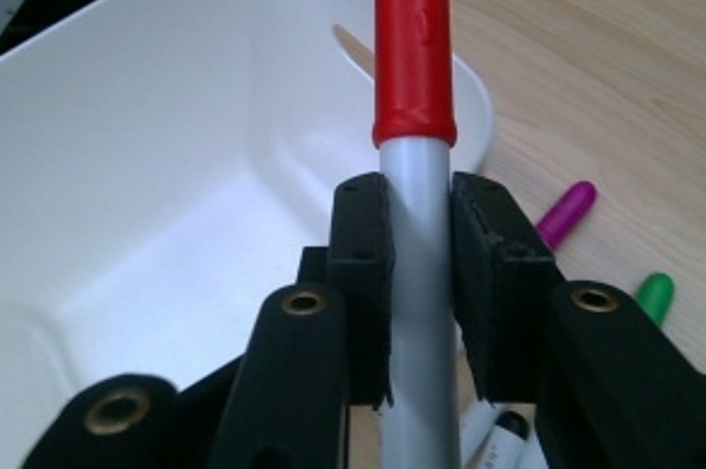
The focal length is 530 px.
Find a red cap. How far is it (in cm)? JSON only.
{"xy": [412, 13], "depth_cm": 11.1}
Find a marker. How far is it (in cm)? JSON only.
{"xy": [412, 129], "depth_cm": 10.0}
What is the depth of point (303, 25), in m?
0.271
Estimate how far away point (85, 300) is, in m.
0.313
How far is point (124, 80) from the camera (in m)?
0.261
